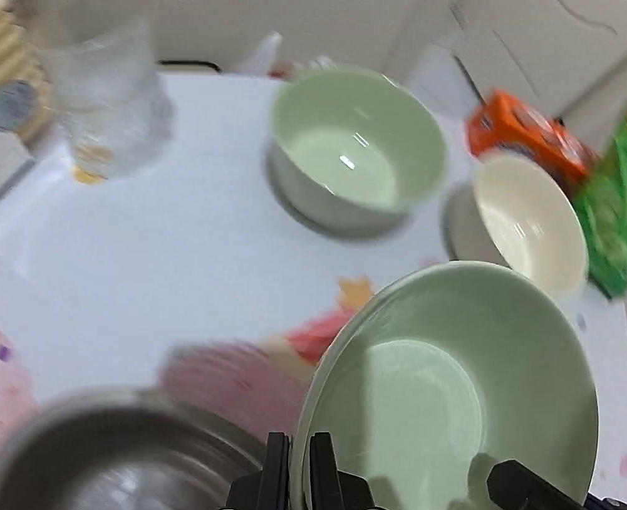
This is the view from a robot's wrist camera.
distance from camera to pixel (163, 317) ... 7.9 in
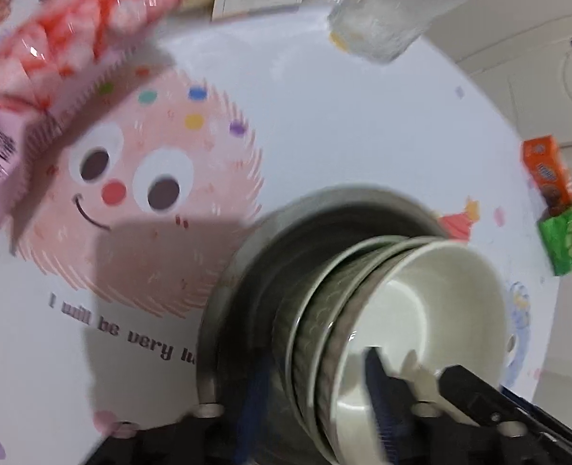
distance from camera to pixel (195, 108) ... 6.8 in
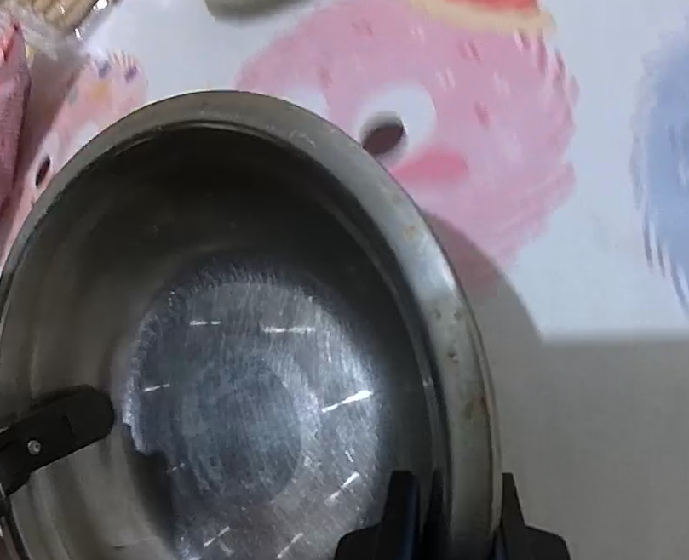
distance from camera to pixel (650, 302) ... 5.3 in
